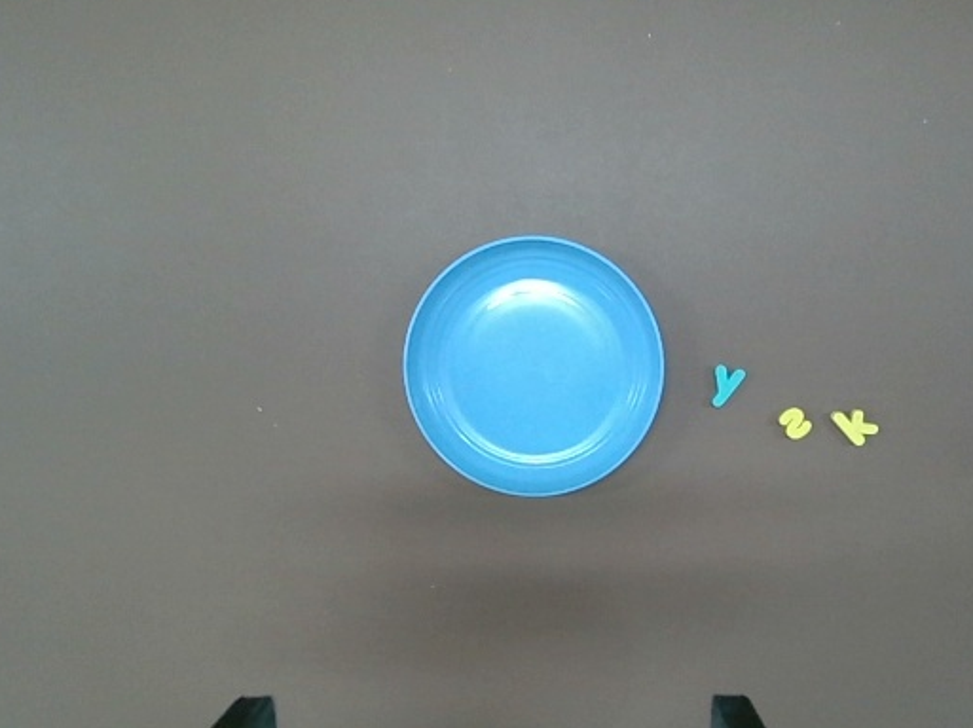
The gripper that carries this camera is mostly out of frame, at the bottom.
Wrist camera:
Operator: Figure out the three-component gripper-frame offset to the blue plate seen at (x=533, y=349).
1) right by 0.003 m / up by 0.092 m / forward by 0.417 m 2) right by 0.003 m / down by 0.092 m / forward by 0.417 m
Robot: 1)
